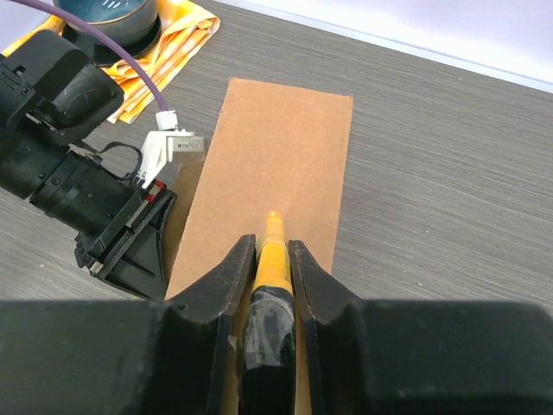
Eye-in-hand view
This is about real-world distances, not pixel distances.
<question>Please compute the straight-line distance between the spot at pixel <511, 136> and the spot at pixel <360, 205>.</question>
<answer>23.1 cm</answer>
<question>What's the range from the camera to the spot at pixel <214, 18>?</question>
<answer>53.2 cm</answer>
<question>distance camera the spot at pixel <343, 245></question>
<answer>39.6 cm</answer>
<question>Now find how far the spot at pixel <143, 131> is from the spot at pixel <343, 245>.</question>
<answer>31.3 cm</answer>
